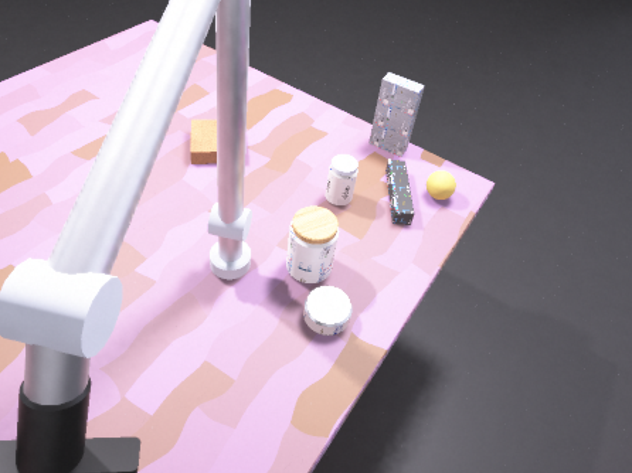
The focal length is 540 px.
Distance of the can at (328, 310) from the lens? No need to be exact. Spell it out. ninety-six centimetres
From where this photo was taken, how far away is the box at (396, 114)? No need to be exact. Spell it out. one hundred twenty-three centimetres
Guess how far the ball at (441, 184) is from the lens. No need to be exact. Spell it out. one hundred seventeen centimetres
